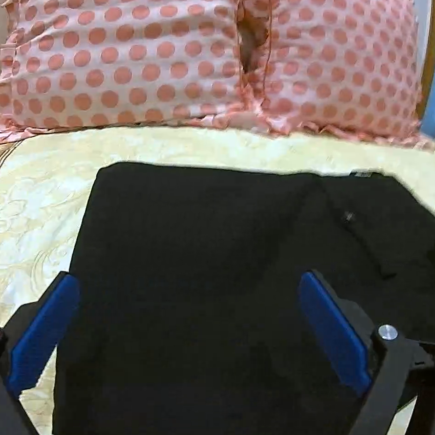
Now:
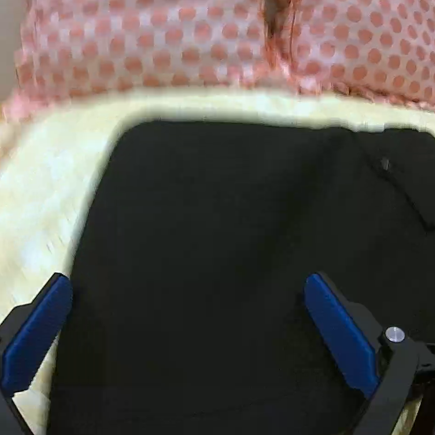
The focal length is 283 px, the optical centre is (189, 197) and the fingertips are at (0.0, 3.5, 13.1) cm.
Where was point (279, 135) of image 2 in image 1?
[249, 179]
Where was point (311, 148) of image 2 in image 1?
[279, 193]
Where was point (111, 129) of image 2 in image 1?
[87, 168]
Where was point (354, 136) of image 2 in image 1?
[320, 181]
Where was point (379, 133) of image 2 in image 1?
[345, 177]
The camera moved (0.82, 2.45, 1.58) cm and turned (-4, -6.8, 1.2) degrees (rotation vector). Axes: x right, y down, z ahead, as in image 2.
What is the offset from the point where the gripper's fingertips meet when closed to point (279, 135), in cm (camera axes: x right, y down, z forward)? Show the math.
Same point in image 1: (249, 179)
Lens distortion: too large to triangulate
Estimated depth ≈ 22.1 cm
Right of the camera ≈ 7.3 cm
Down from the camera ≈ -5.1 cm
Offset = (right, down, depth) - fingertips = (7.3, -5.1, 22.1) - (0.0, 3.5, 13.1) = (7.3, -8.6, 9.0) cm
Between the fingers? no
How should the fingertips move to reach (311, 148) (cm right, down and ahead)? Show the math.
Same point in image 1: (279, 193)
Lens distortion: too large to triangulate
Estimated depth ≈ 20.4 cm
Right of the camera ≈ 9.4 cm
Down from the camera ≈ -3.8 cm
Offset = (right, down, depth) - fingertips = (9.4, -3.8, 20.4) - (0.0, 3.5, 13.1) = (9.4, -7.3, 7.3) cm
Between the fingers? no
